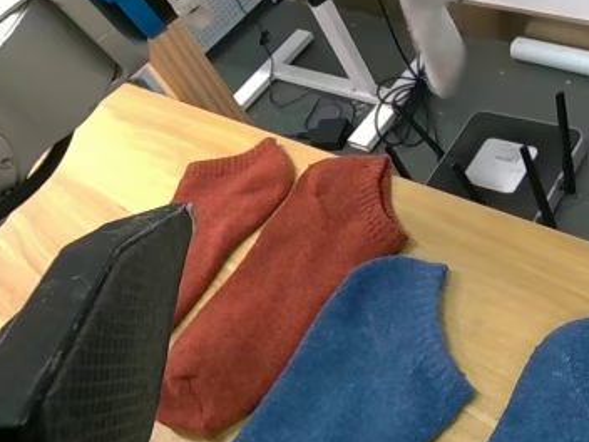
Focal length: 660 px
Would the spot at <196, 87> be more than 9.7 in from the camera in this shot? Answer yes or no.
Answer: Yes
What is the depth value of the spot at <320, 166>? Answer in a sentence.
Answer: From the lens, the spot at <320, 166> is about 432 mm away.
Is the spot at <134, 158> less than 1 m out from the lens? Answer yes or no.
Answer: Yes
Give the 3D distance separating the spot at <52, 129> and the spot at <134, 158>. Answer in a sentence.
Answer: A string stretched from the spot at <52, 129> to the spot at <134, 158> would measure 337 mm.
